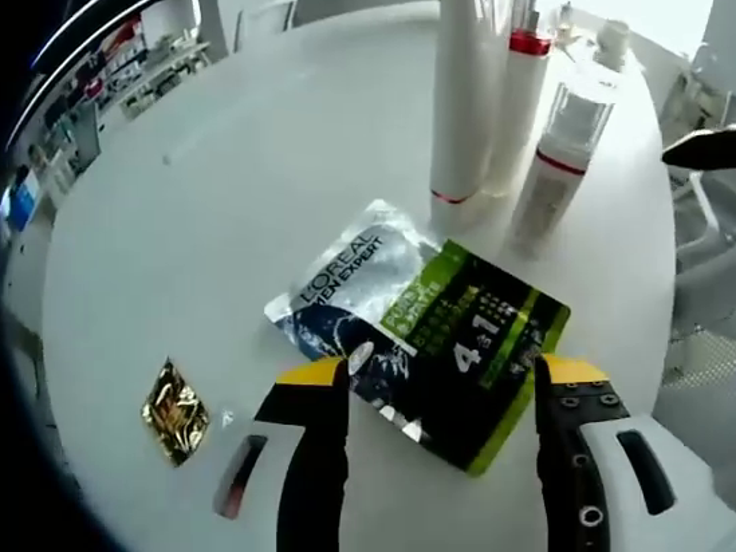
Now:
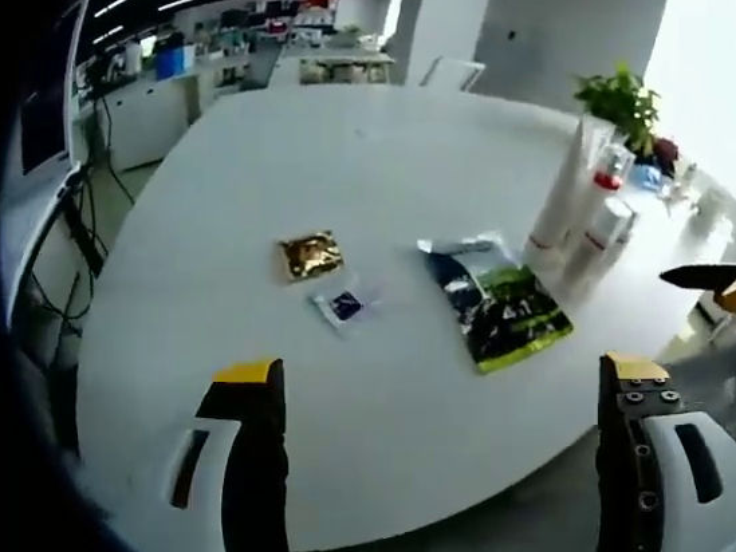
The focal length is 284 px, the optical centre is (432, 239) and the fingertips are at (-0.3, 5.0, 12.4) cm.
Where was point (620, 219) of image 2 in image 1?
[597, 108]
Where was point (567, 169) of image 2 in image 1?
[458, 54]
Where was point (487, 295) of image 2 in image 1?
[415, 347]
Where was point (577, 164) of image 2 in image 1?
[473, 37]
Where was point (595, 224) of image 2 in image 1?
[550, 129]
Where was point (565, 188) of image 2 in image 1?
[465, 86]
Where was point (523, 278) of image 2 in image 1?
[454, 268]
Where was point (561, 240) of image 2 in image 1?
[486, 174]
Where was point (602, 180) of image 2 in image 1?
[522, 42]
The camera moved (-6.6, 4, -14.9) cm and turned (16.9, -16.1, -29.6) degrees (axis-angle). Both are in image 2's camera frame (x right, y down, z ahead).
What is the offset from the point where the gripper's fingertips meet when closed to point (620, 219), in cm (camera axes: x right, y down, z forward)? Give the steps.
In image 1: (597, 108)
Lens distortion: large, but it mostly cancels out here
Corrected for the turn = (597, 108) rotated by (-16.9, 16.1, 29.6) degrees = (748, 314)
Parallax in x = 748 − 620 = 128 px
Pixels from centre = 748 − 432 = 316 px
Depth = (focal length × move right − pixels from centre × move ahead) ÷ parallax = (284 × (-6.6) − 316 × (-14.9)) ÷ 128 = (-1874.4 − (-4708.4)) ÷ 128 = 2834 ÷ 128 = 22.1 cm
Right of the camera ≈ 17.3 cm
Down from the camera ≈ -1.9 cm
From the fingertips = (right, down, depth) − fingertips = (17.3, -1.9, 22.1) − (-0.3, 5.0, 12.4) = (17.6, -6.9, 9.7) cm
Between the fingers? no
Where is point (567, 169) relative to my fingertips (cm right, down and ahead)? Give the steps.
In image 1: (458, 54)
Lens distortion: too large to triangulate
Estimated depth ≈ 25.0 cm
Right of the camera ≈ 13.3 cm
Down from the camera ≈ -6.9 cm
From the fingertips = (right, down, depth) − fingertips = (13.3, -6.9, 25.0) − (-0.3, 5.0, 12.4) = (13.6, -11.9, 12.6) cm
Between the fingers? no
